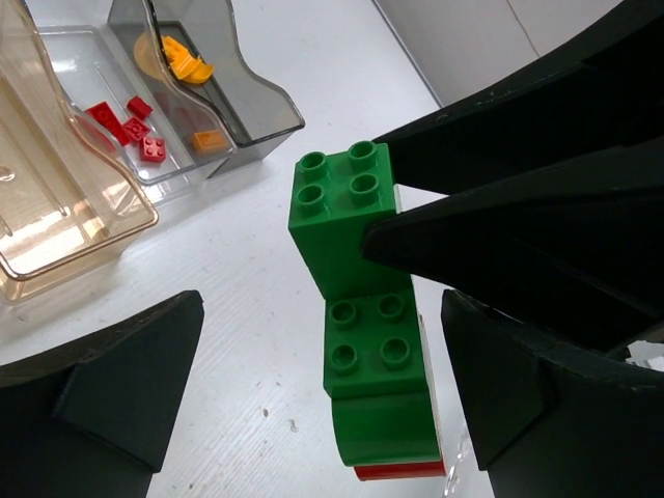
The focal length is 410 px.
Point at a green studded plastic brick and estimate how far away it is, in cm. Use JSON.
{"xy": [375, 358], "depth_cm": 12.2}
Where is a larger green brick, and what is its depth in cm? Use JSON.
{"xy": [342, 191], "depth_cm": 11.9}
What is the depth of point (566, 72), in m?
0.111
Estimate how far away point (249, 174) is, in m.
0.379
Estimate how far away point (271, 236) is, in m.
0.373
